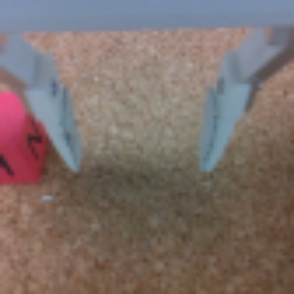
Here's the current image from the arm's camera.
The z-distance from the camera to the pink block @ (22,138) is 17.5 cm.
